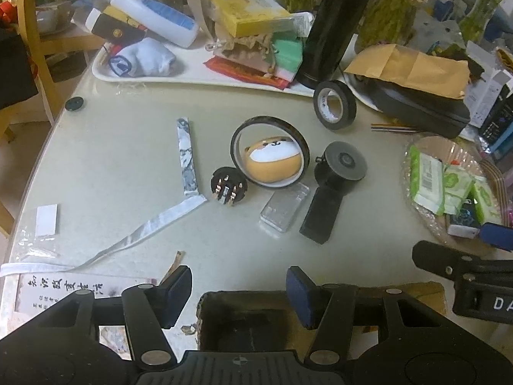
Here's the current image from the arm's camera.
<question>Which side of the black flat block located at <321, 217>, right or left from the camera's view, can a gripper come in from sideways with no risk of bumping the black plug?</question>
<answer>right</answer>
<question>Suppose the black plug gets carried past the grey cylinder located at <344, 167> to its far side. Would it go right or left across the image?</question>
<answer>right</answer>
